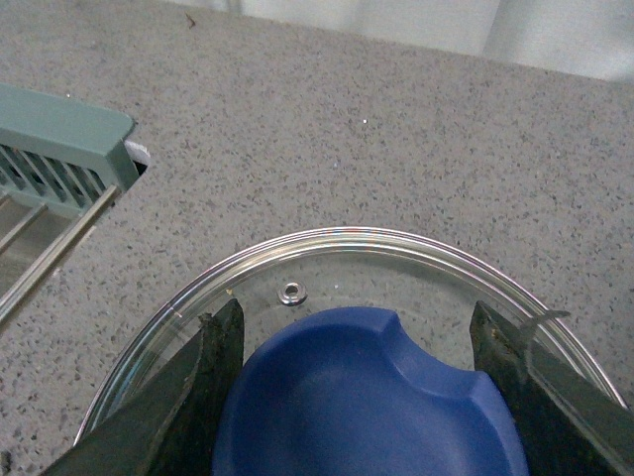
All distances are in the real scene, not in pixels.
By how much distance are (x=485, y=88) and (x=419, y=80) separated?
0.046m

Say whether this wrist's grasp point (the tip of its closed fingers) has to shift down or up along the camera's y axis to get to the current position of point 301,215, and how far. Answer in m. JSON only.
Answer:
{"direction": "up", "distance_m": 0.032}

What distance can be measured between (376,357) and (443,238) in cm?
11.6

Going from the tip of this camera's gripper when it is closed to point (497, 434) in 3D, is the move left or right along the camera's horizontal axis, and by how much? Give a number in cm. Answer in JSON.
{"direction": "right", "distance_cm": 2.3}

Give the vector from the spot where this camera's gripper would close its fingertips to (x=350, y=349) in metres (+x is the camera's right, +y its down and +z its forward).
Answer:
(-0.003, 0.005, -0.015)

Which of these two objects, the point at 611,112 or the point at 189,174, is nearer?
the point at 189,174

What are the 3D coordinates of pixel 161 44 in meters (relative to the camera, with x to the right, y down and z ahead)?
(-0.120, -0.155, 0.305)

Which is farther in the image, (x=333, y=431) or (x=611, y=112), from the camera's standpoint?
(x=611, y=112)

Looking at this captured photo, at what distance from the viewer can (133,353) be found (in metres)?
0.134

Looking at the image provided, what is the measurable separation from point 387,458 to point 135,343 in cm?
9.6

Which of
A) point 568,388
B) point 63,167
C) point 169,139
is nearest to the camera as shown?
point 568,388

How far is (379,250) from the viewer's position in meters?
0.166

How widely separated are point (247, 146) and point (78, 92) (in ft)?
0.433

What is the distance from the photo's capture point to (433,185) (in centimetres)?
21.0

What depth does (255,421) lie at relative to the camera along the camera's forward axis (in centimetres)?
7.9

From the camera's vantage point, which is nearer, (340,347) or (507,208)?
(340,347)

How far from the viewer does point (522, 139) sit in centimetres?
23.8

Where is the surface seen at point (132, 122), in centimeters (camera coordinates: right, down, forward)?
(-11.2, -7.4, 23.8)

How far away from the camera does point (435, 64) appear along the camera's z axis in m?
0.290

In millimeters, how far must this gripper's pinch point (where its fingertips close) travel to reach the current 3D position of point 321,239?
68

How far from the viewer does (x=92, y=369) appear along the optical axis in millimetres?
148

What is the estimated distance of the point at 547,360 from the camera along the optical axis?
0.075 m

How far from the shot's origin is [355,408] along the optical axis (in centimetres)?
8.4

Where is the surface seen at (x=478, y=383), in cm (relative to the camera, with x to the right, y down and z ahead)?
(3.2, 2.8, 7.8)

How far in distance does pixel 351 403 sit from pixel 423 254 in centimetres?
9.1

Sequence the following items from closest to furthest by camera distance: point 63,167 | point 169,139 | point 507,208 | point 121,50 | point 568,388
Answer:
1. point 568,388
2. point 507,208
3. point 169,139
4. point 63,167
5. point 121,50

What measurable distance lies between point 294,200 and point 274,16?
213mm
